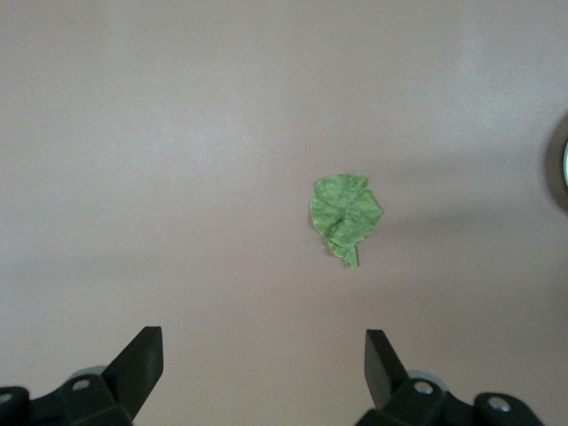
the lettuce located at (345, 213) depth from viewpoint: 538 millimeters
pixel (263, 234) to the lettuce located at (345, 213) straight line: 136 millimeters
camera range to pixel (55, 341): 616 millimeters
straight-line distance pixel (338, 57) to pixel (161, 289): 470 millimeters
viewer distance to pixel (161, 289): 586 millimeters
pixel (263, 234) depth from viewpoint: 559 millimeters
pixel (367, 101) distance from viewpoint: 514 millimeters
